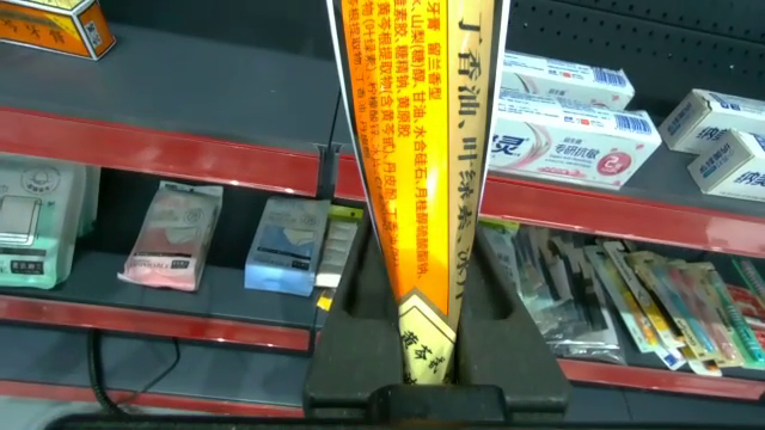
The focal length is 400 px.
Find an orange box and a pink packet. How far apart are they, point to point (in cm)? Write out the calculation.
Orange box: pixel (60, 25), depth ≈ 35.2 cm
Pink packet: pixel (165, 260), depth ≈ 67.7 cm
Difference in the image plane ≈ 26.0 cm
Depth difference = 67.7 - 35.2 = 32.5 cm
Distance = √(difference in the image plane² + depth difference²) = √(26.0² + 32.5²) = 41.6 cm
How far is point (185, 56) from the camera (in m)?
0.404
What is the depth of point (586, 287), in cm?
76.4
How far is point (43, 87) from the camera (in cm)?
34.4
